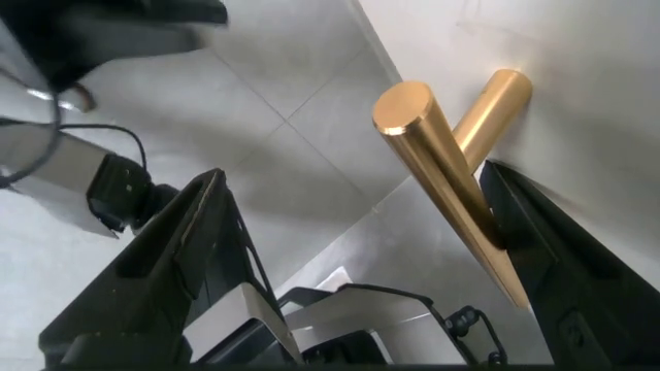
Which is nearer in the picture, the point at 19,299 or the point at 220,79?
the point at 220,79

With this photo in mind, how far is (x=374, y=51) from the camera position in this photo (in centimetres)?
60.9

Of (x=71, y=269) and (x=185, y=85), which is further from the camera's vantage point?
(x=71, y=269)

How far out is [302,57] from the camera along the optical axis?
22.66 inches

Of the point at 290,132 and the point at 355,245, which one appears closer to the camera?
the point at 290,132

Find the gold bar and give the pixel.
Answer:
[454,186]

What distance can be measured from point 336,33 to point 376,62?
9.9 centimetres

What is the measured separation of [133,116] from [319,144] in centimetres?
34.4

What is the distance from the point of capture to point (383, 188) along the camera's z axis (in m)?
0.86

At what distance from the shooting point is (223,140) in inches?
25.68

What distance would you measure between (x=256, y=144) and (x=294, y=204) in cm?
19.8

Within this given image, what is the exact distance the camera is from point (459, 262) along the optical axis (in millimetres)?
712

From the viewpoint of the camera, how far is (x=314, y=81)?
0.61m

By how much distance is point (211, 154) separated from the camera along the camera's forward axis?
66.6 centimetres

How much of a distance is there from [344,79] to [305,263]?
0.56 m

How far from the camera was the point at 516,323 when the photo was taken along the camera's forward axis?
0.60m

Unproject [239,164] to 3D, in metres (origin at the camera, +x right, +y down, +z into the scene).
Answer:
(-0.184, -0.040, 0.698)

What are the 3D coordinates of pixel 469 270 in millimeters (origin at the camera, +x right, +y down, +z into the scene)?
(289, 179, 692)
